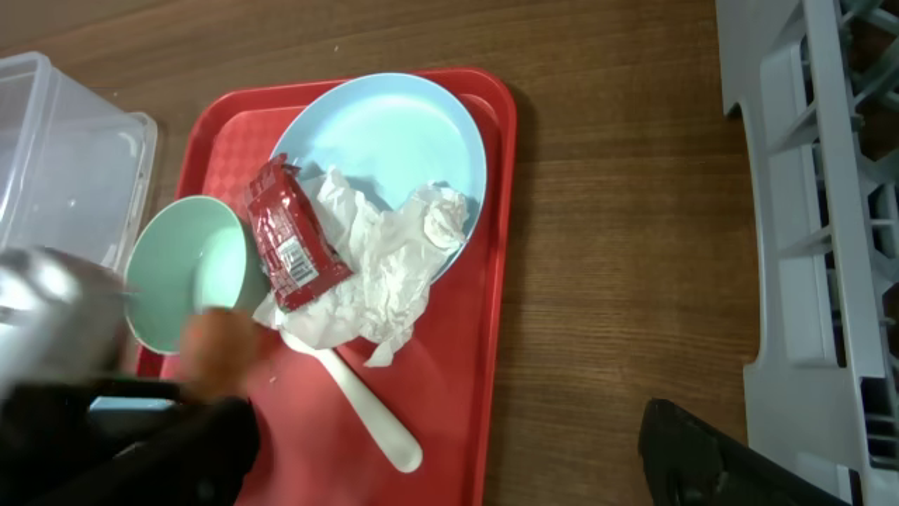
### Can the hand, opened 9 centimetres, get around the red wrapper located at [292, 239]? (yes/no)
Yes.

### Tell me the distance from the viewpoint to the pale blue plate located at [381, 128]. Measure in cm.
35.9 centimetres.

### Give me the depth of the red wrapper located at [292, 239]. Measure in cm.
31.3 centimetres.

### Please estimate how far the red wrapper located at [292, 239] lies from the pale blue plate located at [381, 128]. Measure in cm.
11.4 centimetres.

